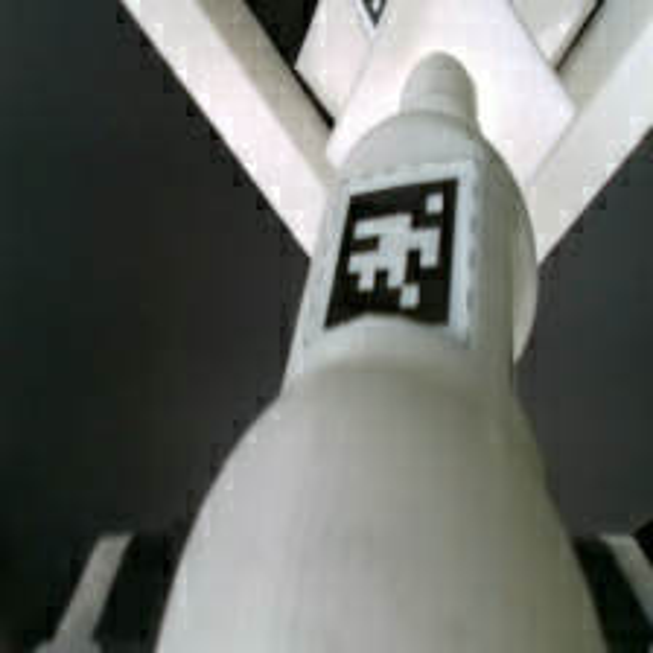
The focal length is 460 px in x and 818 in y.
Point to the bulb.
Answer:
[380,409]

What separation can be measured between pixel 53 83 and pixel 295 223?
137 mm

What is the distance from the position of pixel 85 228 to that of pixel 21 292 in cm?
5.8

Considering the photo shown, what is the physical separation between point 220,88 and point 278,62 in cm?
2.6

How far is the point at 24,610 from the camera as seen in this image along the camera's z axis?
0.399 m

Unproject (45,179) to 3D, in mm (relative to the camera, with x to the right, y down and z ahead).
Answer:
(-154, -43, 248)

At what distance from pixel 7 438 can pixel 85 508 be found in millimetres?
59

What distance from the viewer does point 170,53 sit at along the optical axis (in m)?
0.180

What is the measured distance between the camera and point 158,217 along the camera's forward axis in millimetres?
247

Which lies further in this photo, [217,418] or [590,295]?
[217,418]

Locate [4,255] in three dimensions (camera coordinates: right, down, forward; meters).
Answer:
(-0.190, -0.022, 0.268)

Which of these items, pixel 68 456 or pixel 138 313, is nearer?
pixel 138 313

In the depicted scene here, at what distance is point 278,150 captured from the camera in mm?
183

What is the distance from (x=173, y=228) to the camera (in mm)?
248

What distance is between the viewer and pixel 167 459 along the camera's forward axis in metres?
0.309

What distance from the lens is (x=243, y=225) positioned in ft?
0.796

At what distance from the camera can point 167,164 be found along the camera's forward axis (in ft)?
0.775

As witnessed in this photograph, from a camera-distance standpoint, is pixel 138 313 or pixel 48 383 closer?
pixel 138 313
